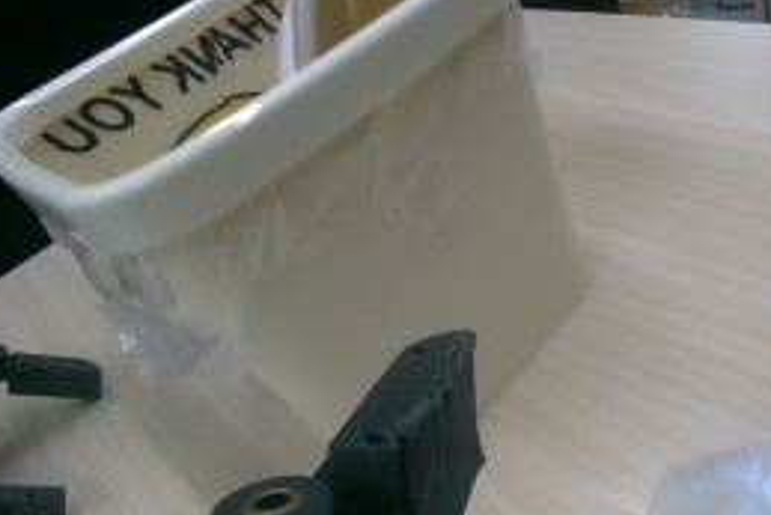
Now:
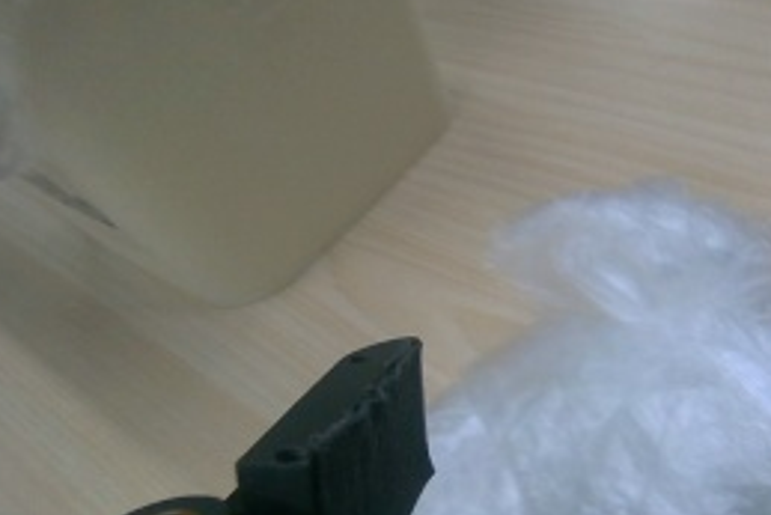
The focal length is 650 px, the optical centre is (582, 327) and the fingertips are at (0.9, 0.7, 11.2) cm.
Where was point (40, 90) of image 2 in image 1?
[254, 327]
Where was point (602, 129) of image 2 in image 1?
[740, 307]
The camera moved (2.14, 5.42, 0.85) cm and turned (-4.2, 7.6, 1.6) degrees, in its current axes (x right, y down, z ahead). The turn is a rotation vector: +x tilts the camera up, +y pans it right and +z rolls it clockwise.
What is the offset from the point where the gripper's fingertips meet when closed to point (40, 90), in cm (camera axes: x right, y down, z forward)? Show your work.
In image 1: (254, 327)
Lens distortion: small
With the camera's turn undone = (254, 327) rotated by (4.2, -7.6, -1.6) degrees = (136, 288)
Parallax in y = 288 - 90 = 198 px
Pixels from centre = 288 - 327 = -39 px
Depth = (focal length × move down - pixels from centre × move ahead) / parallax = (650 × 5.42 - (-39) × 0.85) / 198 = (3523 - (-33.15)) / 198 = 3556.15 / 198 = 18.0 cm
Right of the camera ≈ -15.2 cm
Down from the camera ≈ -6.6 cm
Offset = (right, down, depth) - fingertips = (-15.2, -6.6, 18.0) - (0.9, 0.7, 11.2) = (-16.1, -7.3, 6.8) cm
Between the fingers? no
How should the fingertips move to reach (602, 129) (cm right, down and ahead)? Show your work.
In image 1: (740, 307)
Lens distortion: small
With the camera's turn undone = (740, 307) rotated by (4.2, -7.6, -1.6) degrees = (650, 257)
Parallax in y = 257 - 129 = 128 px
Pixels from centre = 257 - 327 = -70 px
Depth = (focal length × move down - pixels from centre × move ahead) / parallax = (650 × 5.42 - (-70) × 0.85) / 128 = (3523 - (-59.5)) / 128 = 3582.5 / 128 = 28.0 cm
Right of the camera = (x - centre x) × depth / focal length = (602 - 582) × 28.0 / 650 = 0.9 cm
Down from the camera = (y - centre y) × depth / focal length = (129 - 327) × 28.0 / 650 = -8.5 cm
Offset = (right, down, depth) - fingertips = (0.9, -8.5, 28.0) - (0.9, 0.7, 11.2) = (0.0, -9.2, 16.8) cm
Between the fingers? no
